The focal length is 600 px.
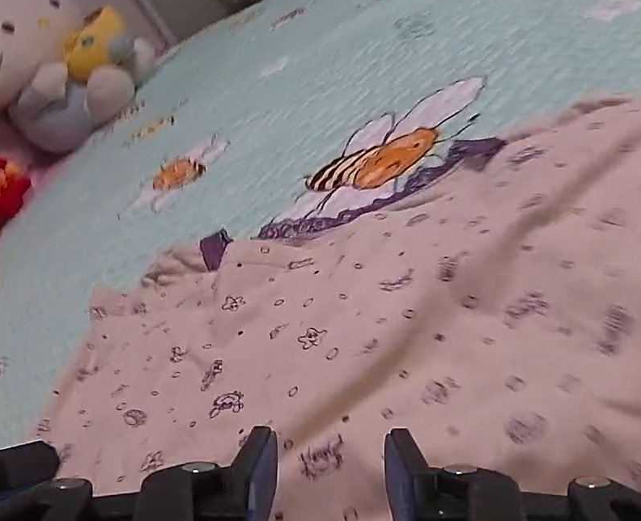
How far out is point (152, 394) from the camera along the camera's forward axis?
33.5cm

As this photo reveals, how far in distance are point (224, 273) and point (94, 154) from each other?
80.2cm

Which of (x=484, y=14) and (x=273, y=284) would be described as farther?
(x=484, y=14)

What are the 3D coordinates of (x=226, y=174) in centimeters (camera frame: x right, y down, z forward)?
(-8.9, -8.2, 56.5)

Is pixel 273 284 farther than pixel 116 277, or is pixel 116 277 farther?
pixel 116 277

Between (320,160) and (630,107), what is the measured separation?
25.8cm

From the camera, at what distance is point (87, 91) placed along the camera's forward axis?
1.283 m

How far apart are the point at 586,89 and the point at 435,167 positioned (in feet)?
0.364

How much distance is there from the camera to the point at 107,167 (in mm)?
907

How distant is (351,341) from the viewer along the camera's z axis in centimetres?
26.2

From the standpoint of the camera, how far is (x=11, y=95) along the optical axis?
4.013 ft

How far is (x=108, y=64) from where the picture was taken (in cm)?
130.1

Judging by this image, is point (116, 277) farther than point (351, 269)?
Yes

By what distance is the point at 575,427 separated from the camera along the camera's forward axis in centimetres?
16.5

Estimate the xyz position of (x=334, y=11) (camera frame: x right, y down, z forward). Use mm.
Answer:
(20, -391, 892)

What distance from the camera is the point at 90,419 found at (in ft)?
1.153

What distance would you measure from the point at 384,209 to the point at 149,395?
0.175m

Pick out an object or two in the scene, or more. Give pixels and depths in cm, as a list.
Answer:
- garment (537, 297): 21.8 cm
